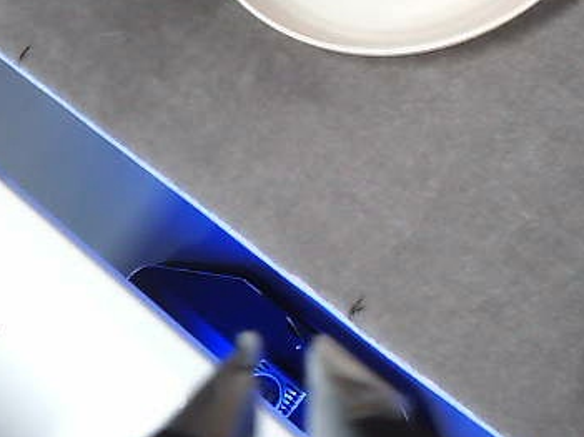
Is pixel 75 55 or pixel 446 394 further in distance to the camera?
pixel 75 55

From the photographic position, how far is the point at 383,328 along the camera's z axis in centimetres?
32.3

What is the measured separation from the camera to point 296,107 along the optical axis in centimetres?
35.1

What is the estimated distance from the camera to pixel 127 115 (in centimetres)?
36.8

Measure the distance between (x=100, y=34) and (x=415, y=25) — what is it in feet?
0.520

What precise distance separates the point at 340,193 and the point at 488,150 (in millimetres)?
67

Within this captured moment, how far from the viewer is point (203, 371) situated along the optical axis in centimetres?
33.9

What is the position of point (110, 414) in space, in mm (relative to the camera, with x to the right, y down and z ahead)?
(-83, 90, 343)

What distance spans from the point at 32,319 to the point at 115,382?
53 millimetres

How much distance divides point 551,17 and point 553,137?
0.055 m

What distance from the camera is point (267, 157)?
34.9 centimetres

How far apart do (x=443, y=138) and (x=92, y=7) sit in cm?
19.2

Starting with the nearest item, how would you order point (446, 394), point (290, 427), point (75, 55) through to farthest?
point (446, 394), point (290, 427), point (75, 55)

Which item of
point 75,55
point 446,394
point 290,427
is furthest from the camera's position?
point 75,55

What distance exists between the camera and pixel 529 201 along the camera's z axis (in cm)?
31.9

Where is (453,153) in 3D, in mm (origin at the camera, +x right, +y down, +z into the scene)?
(71, -29, 330)

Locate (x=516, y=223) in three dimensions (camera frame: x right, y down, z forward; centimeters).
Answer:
(9.5, 0.2, 31.8)

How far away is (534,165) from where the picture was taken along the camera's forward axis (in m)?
0.321

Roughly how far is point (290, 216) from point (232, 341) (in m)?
0.652

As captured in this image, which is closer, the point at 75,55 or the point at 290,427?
the point at 290,427

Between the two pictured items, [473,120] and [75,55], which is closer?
[473,120]

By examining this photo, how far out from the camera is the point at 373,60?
347 millimetres

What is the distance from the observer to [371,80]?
1.133 feet
